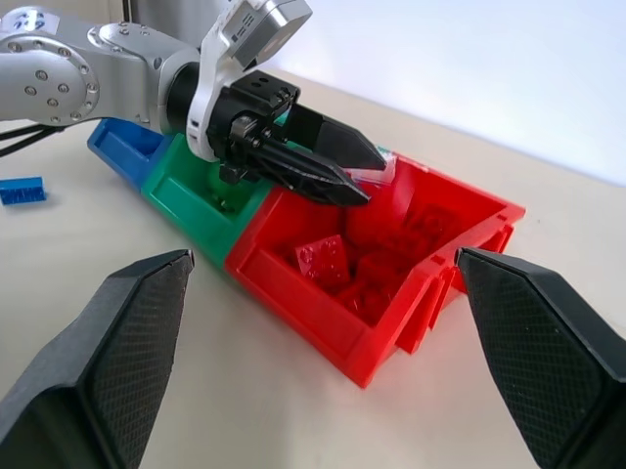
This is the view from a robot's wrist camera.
[request] Report the depth value at the surface at (416, 342). Round it.
[reply] The surface at (416, 342) sits about 23 cm away.
[request] Report the depth value at the surface at (338, 146). Round it.
[reply] The surface at (338, 146) sits about 27 cm away.
[request] Report the depth value at the surface at (312, 183). Round it.
[reply] The surface at (312, 183) sits about 23 cm away.
[request] Report the depth value at the surface at (103, 416). Round it.
[reply] The surface at (103, 416) sits about 6 cm away.
[request] Report the depth value at the surface at (22, 215). Round it.
[reply] The surface at (22, 215) sits about 33 cm away.
[request] Report the depth value at the surface at (182, 82). Round it.
[reply] The surface at (182, 82) sits about 24 cm away.
